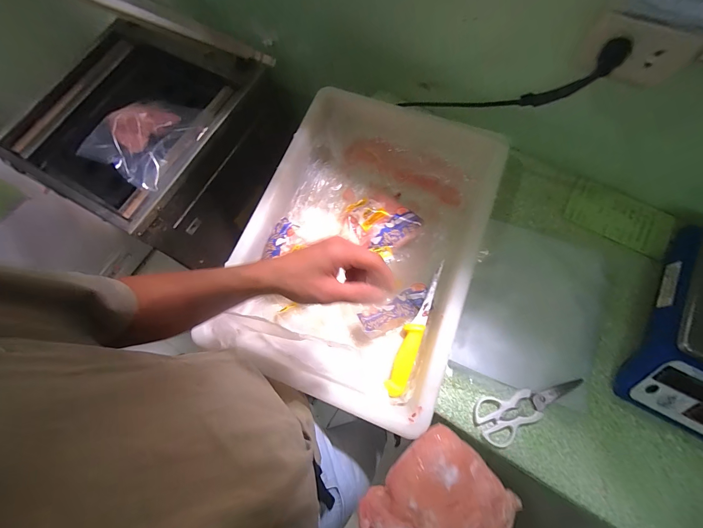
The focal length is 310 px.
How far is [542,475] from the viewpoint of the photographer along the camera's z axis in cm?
50.4

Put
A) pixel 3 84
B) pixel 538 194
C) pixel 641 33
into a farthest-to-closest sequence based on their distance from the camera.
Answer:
pixel 3 84
pixel 538 194
pixel 641 33

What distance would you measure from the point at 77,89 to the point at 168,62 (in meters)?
0.283

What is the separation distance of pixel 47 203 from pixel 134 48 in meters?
0.571

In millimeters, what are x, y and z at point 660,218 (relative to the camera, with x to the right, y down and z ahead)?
(632, -92, 630)

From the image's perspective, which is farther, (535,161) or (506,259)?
(535,161)

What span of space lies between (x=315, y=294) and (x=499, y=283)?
411 mm

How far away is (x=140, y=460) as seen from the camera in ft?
0.742

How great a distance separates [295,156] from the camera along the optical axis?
0.638 m

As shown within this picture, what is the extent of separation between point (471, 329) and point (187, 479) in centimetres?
48.6

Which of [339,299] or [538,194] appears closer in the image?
[339,299]

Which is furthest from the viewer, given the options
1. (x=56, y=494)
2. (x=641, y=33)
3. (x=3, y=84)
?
(x=3, y=84)

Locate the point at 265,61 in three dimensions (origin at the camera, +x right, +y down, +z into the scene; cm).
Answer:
(-21.1, -49.8, 75.8)

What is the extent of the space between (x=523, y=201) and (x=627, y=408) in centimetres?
41.5

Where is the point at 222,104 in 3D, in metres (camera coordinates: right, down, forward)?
(-0.315, -0.389, 0.751)

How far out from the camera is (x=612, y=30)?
16.52 inches

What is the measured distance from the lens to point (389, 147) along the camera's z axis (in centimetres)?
68.2

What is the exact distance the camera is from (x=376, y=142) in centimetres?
68.4

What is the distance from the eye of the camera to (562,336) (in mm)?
563

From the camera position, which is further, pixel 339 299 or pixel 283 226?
pixel 283 226

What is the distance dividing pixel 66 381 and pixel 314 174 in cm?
55.0

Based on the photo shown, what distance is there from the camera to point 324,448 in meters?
0.521

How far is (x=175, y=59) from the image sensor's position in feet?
2.632
